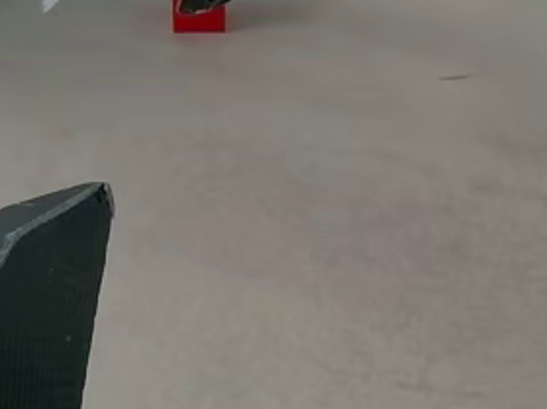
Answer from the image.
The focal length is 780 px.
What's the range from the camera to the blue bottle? no blue bottle in this image
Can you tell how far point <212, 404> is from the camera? 25.4 centimetres
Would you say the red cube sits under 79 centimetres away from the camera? yes
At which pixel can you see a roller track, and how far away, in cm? not in frame
